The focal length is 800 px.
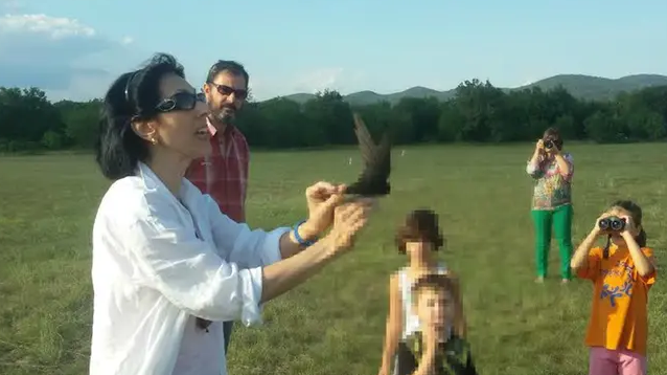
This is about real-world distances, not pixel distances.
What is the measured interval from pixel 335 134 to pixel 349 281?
303 cm

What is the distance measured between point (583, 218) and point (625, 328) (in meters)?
9.66

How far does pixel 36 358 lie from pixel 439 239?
466 centimetres

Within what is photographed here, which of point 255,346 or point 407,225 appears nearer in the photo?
point 407,225

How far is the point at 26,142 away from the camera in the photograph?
59991 mm

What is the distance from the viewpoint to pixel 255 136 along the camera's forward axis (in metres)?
4.37

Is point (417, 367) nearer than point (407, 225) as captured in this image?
No

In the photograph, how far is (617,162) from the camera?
83.1 ft

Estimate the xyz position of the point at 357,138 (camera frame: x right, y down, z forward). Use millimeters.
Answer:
(65, -134, 2202)

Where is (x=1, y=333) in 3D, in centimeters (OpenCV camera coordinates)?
(-300, 132, 735)

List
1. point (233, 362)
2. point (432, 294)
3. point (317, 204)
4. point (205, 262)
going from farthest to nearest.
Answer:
point (233, 362)
point (432, 294)
point (317, 204)
point (205, 262)

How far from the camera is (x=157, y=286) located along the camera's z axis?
2273 millimetres

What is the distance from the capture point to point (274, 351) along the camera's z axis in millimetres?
6609

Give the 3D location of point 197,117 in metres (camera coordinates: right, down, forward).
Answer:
(-0.42, -0.22, 2.49)

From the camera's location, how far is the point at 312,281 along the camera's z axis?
7.66 m

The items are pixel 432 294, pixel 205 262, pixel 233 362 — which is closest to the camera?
pixel 205 262

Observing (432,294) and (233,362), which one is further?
(233,362)

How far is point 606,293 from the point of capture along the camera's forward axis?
4671mm

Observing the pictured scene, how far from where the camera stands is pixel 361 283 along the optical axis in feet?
15.4

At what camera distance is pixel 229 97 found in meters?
4.63

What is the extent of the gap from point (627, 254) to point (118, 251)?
3.37 metres

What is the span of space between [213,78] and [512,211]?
6.18ft

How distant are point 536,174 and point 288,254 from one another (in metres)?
6.76
